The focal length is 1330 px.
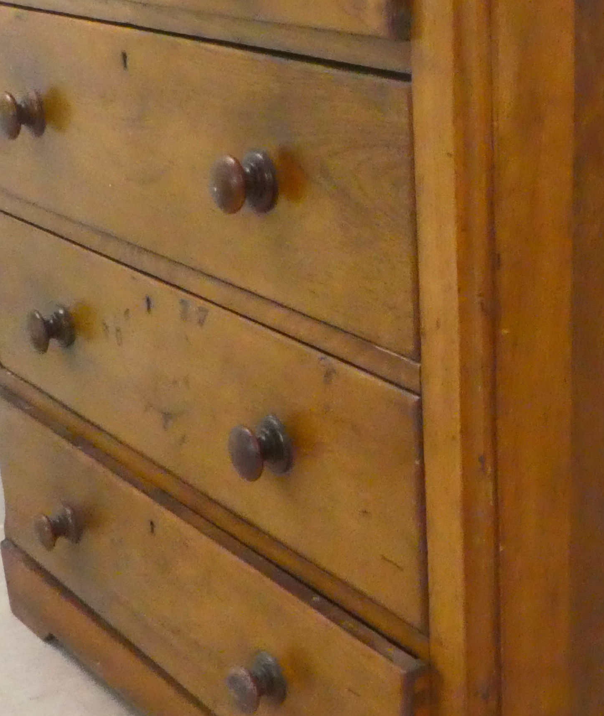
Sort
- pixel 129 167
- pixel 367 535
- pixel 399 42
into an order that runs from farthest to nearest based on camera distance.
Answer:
1. pixel 129 167
2. pixel 367 535
3. pixel 399 42

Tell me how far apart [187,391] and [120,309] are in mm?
129

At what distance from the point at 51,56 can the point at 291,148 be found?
15.8 inches

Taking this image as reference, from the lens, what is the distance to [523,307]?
0.85 metres

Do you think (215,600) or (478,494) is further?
(215,600)

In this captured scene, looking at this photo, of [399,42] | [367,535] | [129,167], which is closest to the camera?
[399,42]

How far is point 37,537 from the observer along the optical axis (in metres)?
1.51

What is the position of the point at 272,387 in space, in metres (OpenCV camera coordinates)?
(-0.02, 0.02, 1.04)

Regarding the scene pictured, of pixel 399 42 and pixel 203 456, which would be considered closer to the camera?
pixel 399 42

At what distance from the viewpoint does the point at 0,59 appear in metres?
1.35

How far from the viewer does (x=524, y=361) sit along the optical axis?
87 centimetres

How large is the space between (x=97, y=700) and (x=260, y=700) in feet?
1.44

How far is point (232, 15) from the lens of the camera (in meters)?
0.96

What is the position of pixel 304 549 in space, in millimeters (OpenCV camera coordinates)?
(2, 152, 1056)

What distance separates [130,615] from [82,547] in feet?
0.36

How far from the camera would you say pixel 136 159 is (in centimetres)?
115

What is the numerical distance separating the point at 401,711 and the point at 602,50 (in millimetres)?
481

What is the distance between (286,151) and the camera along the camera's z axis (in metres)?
0.95

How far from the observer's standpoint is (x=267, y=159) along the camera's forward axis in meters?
0.96

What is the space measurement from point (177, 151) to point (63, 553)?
1.91 feet

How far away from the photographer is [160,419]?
1233 mm

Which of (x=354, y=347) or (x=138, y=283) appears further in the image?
(x=138, y=283)

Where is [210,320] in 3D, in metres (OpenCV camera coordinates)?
(-0.08, -0.03, 1.11)
